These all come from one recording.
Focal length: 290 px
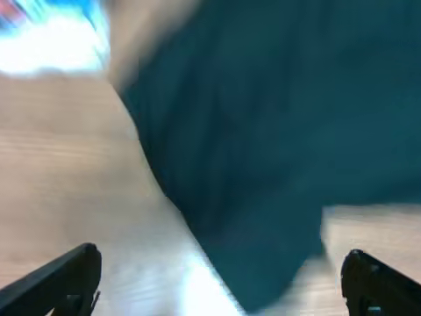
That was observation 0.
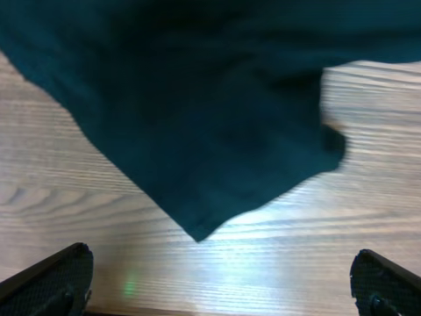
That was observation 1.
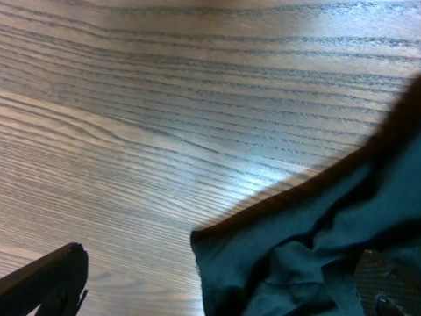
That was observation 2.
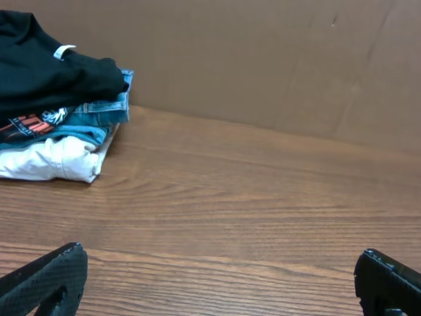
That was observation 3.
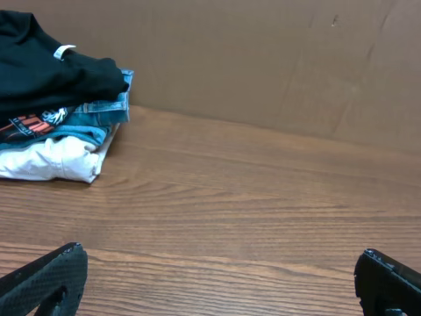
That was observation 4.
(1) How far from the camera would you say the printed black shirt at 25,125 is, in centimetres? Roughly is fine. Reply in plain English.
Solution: The printed black shirt at 25,125 lies at roughly 33 centimetres from the camera.
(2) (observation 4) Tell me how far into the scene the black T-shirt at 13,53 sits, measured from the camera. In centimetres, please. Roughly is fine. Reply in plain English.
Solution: The depth of the black T-shirt at 13,53 is 39 centimetres.
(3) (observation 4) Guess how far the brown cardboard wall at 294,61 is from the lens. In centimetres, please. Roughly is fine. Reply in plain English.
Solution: The z-distance from the camera to the brown cardboard wall at 294,61 is 56 centimetres.
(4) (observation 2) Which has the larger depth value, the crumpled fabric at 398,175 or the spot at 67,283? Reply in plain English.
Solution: Of the pair the crumpled fabric at 398,175 and the spot at 67,283, the one farther out is the crumpled fabric at 398,175.
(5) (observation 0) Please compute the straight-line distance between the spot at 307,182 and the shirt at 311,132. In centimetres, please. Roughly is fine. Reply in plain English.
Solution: The vector from the spot at 307,182 to the shirt at 311,132 has a length of 7 centimetres.
